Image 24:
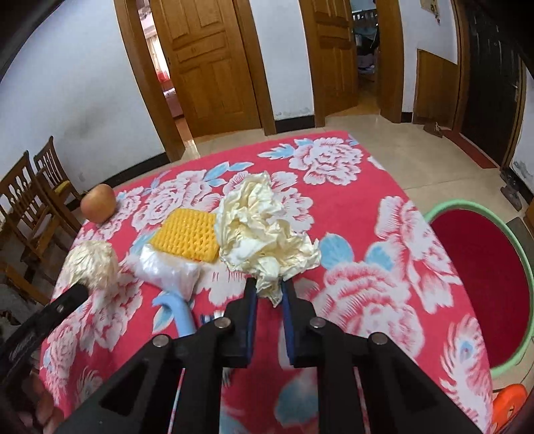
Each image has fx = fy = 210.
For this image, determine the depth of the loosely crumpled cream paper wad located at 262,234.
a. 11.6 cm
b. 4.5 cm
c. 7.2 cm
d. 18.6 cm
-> a
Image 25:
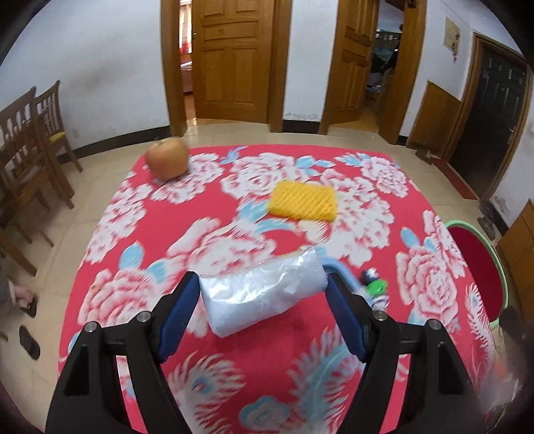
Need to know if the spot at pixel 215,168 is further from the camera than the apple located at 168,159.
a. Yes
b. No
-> a
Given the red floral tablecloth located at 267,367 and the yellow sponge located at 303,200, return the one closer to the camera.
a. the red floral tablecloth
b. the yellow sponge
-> a
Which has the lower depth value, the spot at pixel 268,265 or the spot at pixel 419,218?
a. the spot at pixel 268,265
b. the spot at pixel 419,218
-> a
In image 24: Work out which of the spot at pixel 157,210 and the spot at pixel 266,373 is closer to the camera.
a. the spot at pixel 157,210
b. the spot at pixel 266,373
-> b
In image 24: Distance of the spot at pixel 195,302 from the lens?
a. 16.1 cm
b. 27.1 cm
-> a
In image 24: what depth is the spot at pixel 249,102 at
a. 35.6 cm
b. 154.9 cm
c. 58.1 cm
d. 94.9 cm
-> b
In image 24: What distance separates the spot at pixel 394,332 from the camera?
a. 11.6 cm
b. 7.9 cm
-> a
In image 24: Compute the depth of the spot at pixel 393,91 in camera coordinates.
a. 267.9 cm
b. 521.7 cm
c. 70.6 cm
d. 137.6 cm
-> d
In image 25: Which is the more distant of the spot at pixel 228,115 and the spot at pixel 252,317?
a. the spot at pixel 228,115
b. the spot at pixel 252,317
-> a
